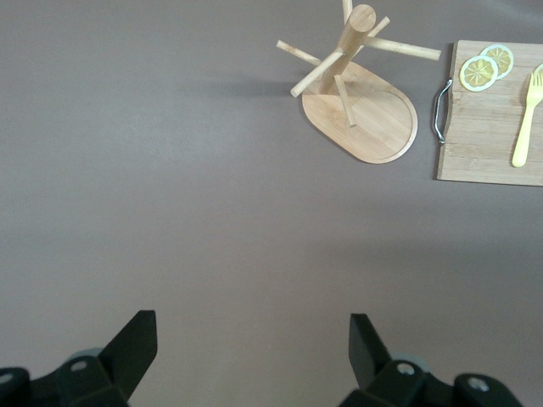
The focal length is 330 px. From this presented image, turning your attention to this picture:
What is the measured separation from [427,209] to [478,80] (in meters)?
0.239

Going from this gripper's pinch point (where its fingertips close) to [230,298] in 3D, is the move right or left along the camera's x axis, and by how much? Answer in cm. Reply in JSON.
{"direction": "left", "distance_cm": 7.5}

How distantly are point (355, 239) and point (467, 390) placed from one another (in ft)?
1.748

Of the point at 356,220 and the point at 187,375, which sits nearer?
the point at 356,220

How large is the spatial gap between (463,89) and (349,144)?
0.215 metres

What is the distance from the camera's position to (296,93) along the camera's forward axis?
0.341m

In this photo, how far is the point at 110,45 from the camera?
22.87 inches

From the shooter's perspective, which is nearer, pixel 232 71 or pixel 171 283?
pixel 232 71

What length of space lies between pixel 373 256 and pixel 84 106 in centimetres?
60.3

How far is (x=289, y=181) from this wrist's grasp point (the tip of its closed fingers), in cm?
45.7

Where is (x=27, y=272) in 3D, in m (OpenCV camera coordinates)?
(-0.484, 0.129, 0.640)

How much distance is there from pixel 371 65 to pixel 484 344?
576 mm

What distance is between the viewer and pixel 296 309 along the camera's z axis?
63.8 centimetres

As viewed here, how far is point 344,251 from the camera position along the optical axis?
2.036 ft

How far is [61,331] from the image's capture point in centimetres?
65.5

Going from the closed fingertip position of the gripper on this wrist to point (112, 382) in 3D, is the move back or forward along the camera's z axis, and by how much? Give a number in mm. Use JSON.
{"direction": "back", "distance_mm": 76}

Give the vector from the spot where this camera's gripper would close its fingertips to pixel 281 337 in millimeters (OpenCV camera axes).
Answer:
(24, 194, 482)

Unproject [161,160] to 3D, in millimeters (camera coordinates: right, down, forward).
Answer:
(-208, -86, 606)

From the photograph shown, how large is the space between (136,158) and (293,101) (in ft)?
1.006

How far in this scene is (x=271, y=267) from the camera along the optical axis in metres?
0.628

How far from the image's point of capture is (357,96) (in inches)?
22.75

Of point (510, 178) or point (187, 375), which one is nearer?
point (510, 178)

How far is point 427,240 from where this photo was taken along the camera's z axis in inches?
24.18

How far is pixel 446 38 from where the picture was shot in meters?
0.567

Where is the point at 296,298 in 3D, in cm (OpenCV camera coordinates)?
(4.3, 17.6, 63.5)
